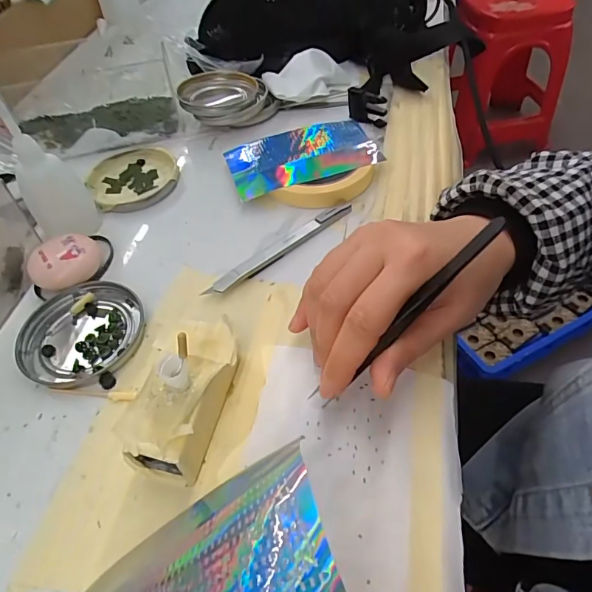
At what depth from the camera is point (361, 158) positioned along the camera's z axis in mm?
368

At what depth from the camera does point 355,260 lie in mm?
230

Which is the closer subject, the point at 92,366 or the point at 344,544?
the point at 344,544

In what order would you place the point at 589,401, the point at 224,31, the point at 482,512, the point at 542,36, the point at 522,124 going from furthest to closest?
the point at 522,124 → the point at 542,36 → the point at 224,31 → the point at 482,512 → the point at 589,401

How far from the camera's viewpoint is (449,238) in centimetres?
21.7

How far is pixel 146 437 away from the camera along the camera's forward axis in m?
0.207

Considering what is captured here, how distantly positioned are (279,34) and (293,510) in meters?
0.630

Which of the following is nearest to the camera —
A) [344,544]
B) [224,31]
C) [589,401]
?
[344,544]

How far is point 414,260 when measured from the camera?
0.684 ft

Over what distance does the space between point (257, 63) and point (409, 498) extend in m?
0.422

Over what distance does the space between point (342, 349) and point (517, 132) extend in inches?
65.50

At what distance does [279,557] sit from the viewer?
138 millimetres

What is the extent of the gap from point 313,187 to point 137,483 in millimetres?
238

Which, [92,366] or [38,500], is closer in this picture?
[38,500]

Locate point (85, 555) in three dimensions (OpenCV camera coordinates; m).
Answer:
(-0.100, 0.124, 0.212)

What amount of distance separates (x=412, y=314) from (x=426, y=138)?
25.4 centimetres

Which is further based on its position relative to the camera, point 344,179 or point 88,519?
point 344,179

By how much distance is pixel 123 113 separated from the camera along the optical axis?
0.478 metres

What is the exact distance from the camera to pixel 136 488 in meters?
0.230

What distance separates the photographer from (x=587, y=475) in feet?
0.766

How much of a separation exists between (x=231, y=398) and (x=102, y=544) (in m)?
0.093

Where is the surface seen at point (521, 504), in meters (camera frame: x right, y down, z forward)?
(0.146, 0.135, 0.287)

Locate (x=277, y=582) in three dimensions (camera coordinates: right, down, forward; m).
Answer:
(-0.006, 0.086, 0.133)
